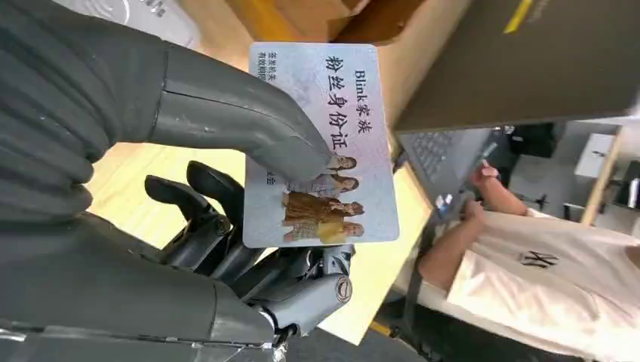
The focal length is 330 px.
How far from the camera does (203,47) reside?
0.25m

